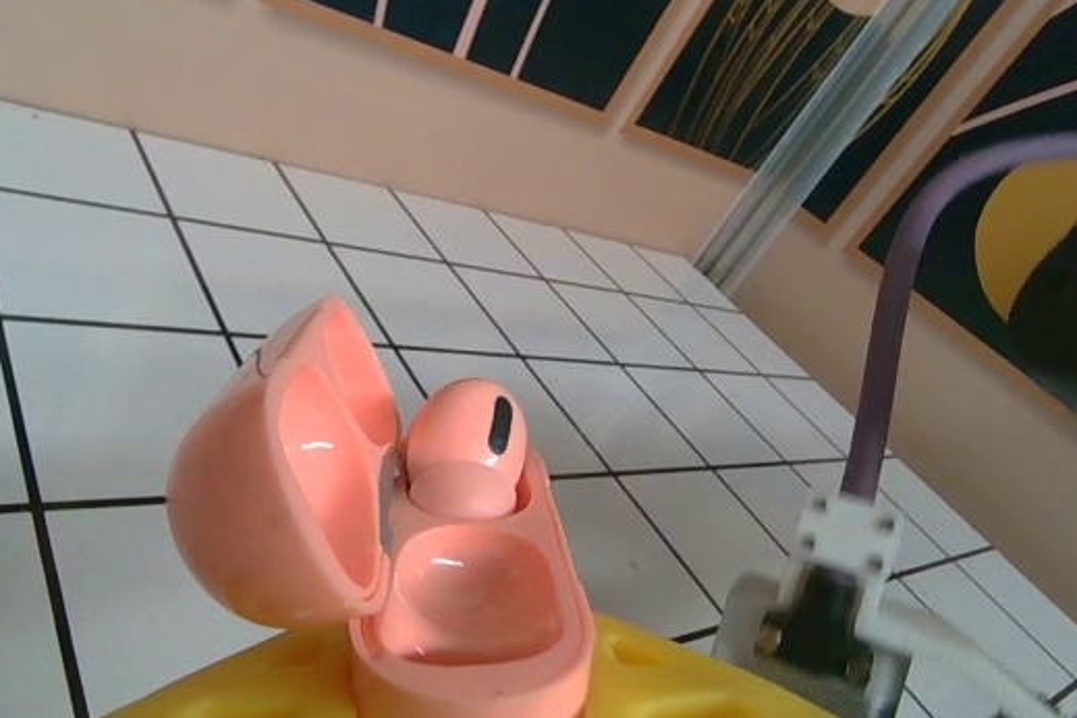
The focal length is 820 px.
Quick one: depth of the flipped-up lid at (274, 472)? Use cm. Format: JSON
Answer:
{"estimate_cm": 6}
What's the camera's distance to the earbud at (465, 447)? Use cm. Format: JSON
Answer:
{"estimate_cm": 9}
